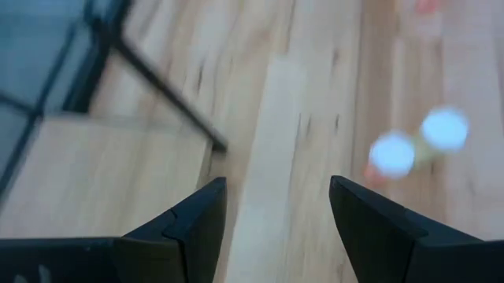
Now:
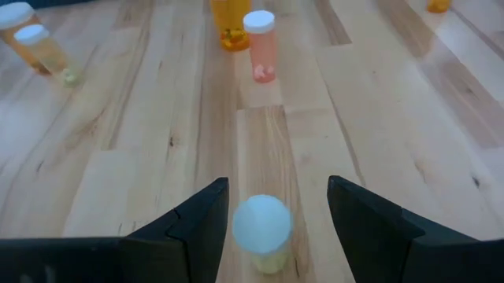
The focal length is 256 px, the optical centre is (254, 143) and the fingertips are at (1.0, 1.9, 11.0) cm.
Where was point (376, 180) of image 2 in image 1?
out of view
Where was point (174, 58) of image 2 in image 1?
out of view
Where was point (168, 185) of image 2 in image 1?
[334, 100]
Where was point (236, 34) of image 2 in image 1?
out of view
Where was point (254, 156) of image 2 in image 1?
[409, 82]
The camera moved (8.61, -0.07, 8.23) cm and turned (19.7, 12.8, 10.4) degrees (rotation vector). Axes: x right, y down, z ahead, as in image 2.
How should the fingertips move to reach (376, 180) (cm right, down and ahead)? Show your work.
Match in image 1: out of view, so can't triangulate
Depth ≈ 18.2 cm
Right of the camera = (x - centre x) * depth / focal length = (376 - 254) * 18.2 / 256 = 8.7 cm
Down from the camera = (y - centre y) * depth / focal length = (180 - 143) * 18.2 / 256 = 2.6 cm
From the fingertips = (right, down, depth) - fingertips = (8.7, 2.6, 18.2) - (1.0, 1.9, 11.0) = (7.7, 0.7, 7.2) cm
Between the fingers? no
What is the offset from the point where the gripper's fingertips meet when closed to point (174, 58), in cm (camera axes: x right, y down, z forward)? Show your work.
Match in image 1: out of view, so can't triangulate
Depth ≈ 29.8 cm
Right of the camera = (x - centre x) * depth / focal length = (174 - 254) * 29.8 / 256 = -9.3 cm
Down from the camera = (y - centre y) * depth / focal length = (58 - 143) * 29.8 / 256 = -9.9 cm
From the fingertips = (right, down, depth) - fingertips = (-9.3, -9.9, 29.8) - (1.0, 1.9, 11.0) = (-10.3, -11.8, 18.8) cm
Between the fingers? no
